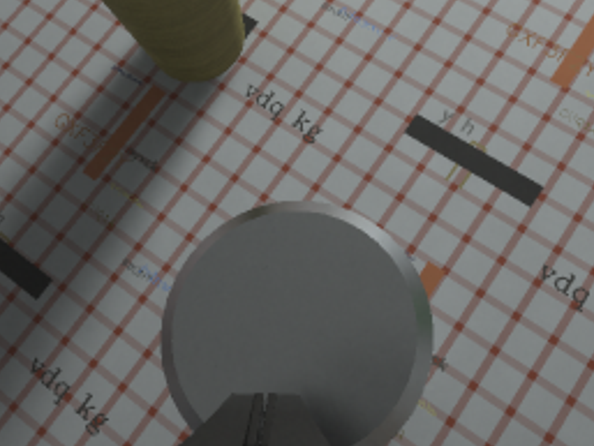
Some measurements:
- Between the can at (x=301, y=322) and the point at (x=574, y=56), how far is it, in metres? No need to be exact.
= 0.21
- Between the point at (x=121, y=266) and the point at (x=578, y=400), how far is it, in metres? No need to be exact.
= 0.20
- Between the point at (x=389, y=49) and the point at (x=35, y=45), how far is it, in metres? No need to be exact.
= 0.18
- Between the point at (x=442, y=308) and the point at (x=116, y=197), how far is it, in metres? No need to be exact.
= 0.15
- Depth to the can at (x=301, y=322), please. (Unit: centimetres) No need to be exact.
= 16
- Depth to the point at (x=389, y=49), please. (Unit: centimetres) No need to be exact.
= 31
